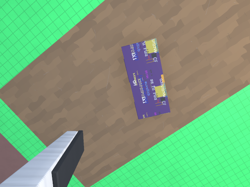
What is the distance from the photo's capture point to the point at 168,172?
411mm

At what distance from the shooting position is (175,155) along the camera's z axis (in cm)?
39.9

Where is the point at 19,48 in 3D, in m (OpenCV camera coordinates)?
(-0.223, -0.096, 0.344)

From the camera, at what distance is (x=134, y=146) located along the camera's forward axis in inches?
15.52

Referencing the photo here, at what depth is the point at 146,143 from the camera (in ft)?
1.286

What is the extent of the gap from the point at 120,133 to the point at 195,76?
21.4 centimetres

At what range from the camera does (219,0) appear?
31.7 centimetres

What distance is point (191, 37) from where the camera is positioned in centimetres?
33.4

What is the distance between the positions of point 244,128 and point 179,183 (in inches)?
8.27

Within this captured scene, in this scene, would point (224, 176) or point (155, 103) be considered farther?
point (224, 176)

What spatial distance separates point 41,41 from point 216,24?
362 millimetres

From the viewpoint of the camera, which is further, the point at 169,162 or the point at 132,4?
the point at 169,162

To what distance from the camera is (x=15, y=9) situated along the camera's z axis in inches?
12.83

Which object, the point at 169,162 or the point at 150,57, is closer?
the point at 150,57

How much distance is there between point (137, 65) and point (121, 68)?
4.4 cm

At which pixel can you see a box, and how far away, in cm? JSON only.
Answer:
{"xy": [146, 78], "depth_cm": 32.5}

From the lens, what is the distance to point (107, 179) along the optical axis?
418mm

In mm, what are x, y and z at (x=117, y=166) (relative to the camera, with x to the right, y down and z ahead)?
(-19, 185, 408)
